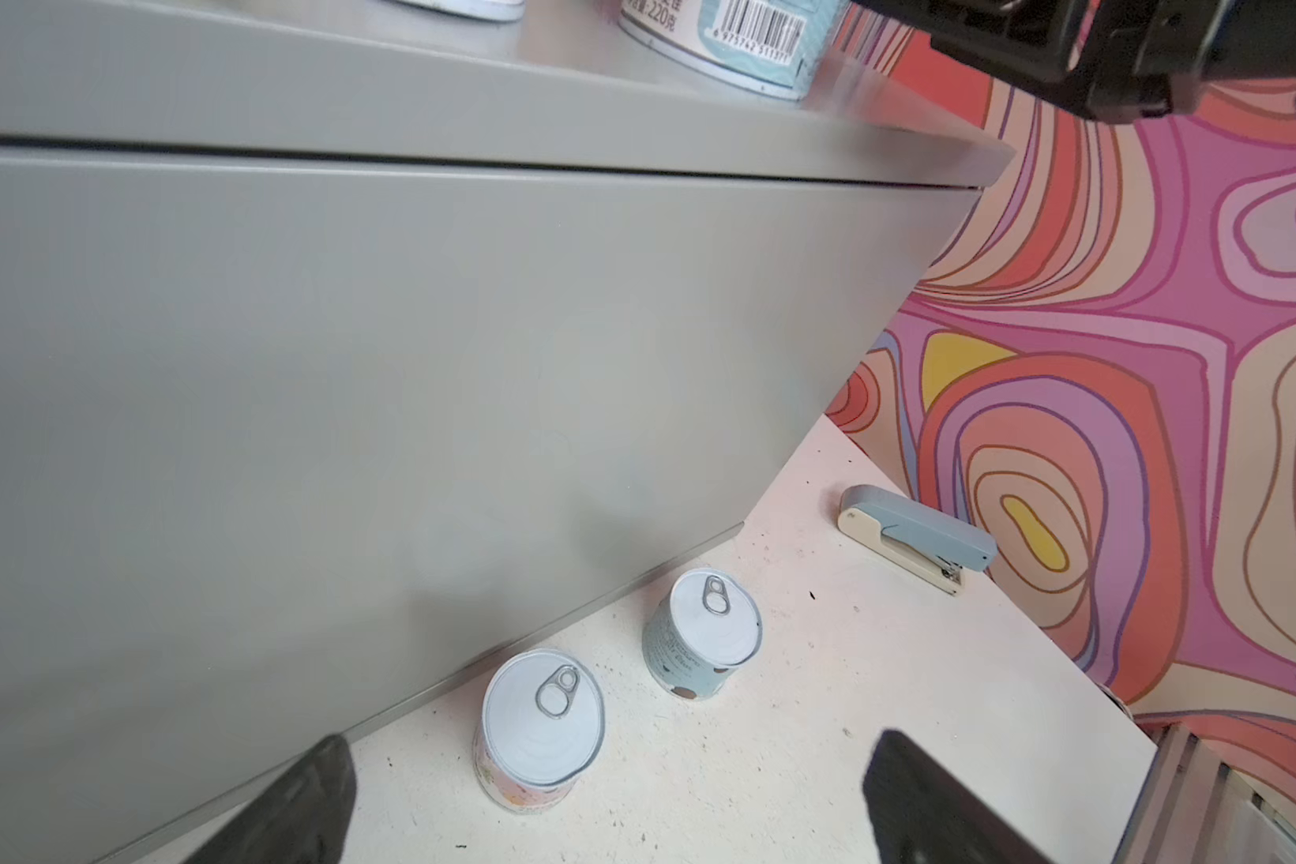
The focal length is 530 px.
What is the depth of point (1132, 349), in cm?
51.6
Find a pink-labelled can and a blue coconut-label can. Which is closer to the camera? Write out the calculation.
Pink-labelled can: at (539, 738), depth ~ 30.7 cm
Blue coconut-label can: at (755, 44), depth ~ 16.9 cm
Comparison: 16.9 < 30.7
Closer: blue coconut-label can
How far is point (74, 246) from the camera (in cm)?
9.5
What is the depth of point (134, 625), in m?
0.166
